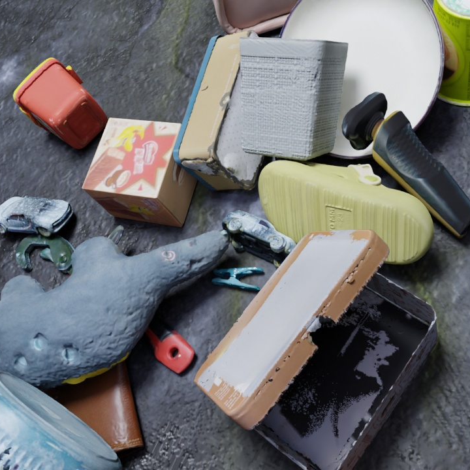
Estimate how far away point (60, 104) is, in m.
0.704
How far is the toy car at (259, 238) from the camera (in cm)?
63.0
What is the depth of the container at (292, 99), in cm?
61.2
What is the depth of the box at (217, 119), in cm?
67.0
